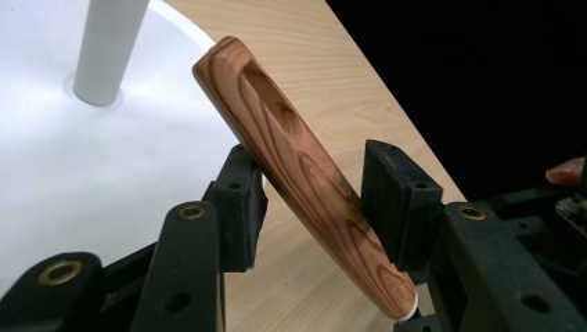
Checking the spot at pixel 53,85 against the spot at pixel 240,105, the one with less depth is the spot at pixel 240,105.
The spot at pixel 334,57 lies at roughly 389 millimetres from the camera.
Checking the spot at pixel 258,13 against the whisk at 305,172, the farther from the camera turns out to be the spot at pixel 258,13.
Seen from the camera, the spot at pixel 136,115 lies at a depth of 159 millimetres.
The scene depth at the spot at pixel 15,215 is 109 millimetres.
The distance from the camera to the spot at pixel 220,215 is 77 millimetres.
